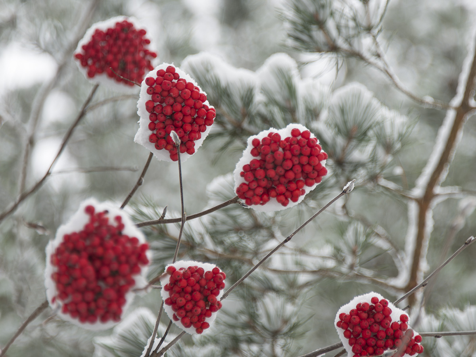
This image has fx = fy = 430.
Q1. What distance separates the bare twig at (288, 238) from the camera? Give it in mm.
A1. 385 mm.

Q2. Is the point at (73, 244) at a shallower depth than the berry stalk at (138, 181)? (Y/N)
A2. Y.

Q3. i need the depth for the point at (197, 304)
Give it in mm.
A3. 361 mm.

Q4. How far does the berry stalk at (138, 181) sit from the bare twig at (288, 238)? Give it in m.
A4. 0.147 m.

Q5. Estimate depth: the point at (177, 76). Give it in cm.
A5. 37.3 cm.

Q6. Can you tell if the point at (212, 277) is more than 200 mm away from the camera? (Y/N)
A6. Y.

